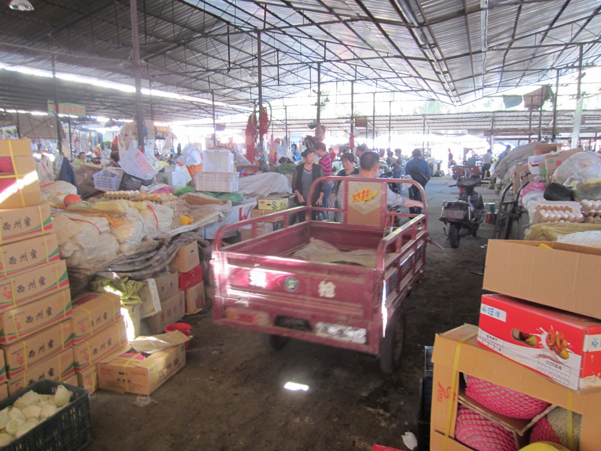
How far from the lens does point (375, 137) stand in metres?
32.2

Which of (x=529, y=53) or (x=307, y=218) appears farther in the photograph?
(x=529, y=53)

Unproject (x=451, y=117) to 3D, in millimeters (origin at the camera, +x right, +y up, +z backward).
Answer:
(9279, 6613, -23875)

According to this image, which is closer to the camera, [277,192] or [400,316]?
[400,316]

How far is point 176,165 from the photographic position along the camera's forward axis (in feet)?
28.5

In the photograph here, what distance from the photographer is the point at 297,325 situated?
283 cm

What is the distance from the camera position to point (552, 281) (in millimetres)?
1651

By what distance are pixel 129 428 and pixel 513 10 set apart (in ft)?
34.2

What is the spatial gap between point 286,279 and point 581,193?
3.97m

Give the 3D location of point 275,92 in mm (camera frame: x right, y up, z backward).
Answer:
(-1420, 7569, -22141)

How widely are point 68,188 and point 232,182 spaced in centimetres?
248

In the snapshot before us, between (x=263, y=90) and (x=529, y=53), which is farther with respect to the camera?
(x=263, y=90)

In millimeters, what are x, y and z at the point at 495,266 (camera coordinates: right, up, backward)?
(917, -195, -1833)

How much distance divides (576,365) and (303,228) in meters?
3.09

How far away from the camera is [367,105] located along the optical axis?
39.1 metres

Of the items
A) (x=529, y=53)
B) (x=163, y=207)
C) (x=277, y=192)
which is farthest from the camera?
(x=529, y=53)

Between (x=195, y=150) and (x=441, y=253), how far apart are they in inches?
265

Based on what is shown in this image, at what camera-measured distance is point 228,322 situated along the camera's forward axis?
3.03 m

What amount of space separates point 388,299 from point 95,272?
252 cm

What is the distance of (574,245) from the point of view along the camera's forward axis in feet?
5.74

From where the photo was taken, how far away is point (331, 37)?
40.9 ft

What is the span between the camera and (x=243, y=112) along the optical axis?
1073 inches

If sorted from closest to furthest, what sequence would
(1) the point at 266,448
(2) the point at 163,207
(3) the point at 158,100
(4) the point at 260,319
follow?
(1) the point at 266,448 < (4) the point at 260,319 < (2) the point at 163,207 < (3) the point at 158,100
